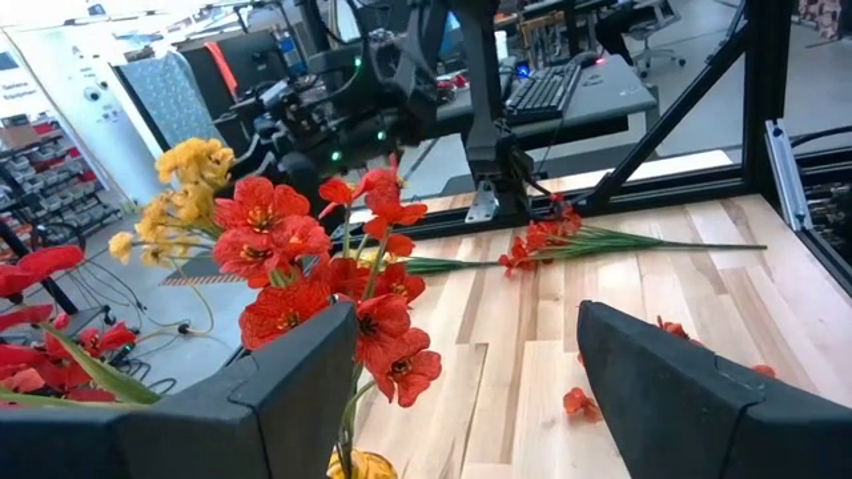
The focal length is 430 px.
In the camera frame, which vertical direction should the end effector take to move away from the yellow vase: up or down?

up

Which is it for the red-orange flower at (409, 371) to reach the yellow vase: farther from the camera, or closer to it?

farther

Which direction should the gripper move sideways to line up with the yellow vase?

left

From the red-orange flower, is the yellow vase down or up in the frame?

down

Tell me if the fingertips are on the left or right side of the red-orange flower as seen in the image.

right

